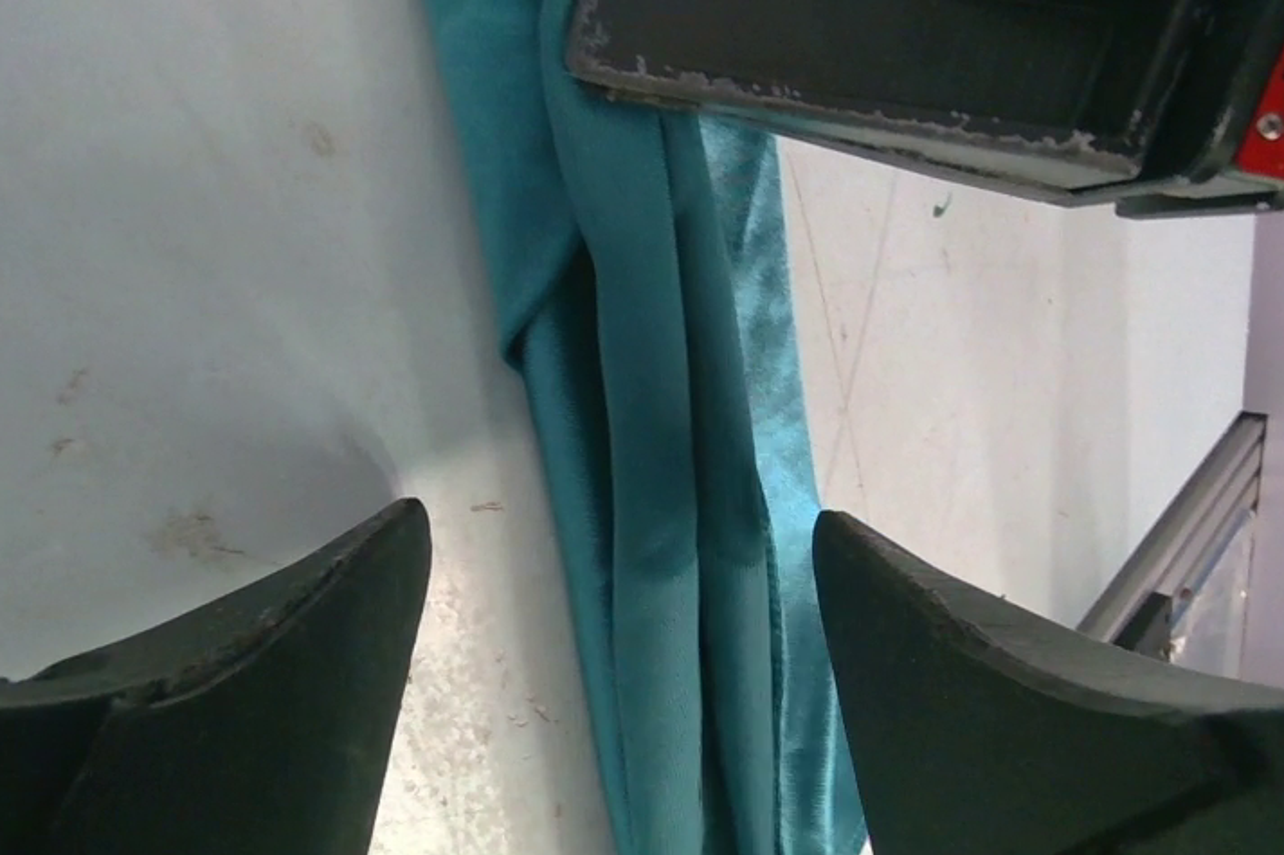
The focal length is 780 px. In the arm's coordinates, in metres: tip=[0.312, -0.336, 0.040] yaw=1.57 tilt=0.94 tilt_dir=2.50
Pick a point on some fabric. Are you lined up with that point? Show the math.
Fabric: pixel (636, 261)
Where the gripper would land if lowered vertically: (550, 503)
Offset right in the image ≈ 0.004 m
Offset up in the image ≈ 0.050 m
Image right, in the arm's axes = (cos(yaw), sin(yaw)) = (cos(1.57), sin(1.57)) = (0.001, 1.000)
Image up, in the arm's axes = (-sin(yaw), cos(yaw)) = (-1.000, 0.001)
Move = offset right × image right + offset up × image up = 0.004 × (0.001, 1.000) + 0.050 × (-1.000, 0.001) = (-0.050, 0.004) m
New position = tip + move = (0.312, -0.336) + (-0.050, 0.004) = (0.262, -0.332) m
Distance to move = √((-0.050)² + 0.004²) = 0.050 m
Lined up (within 0.02 m)? 0.050 ≥ 0.02, so no
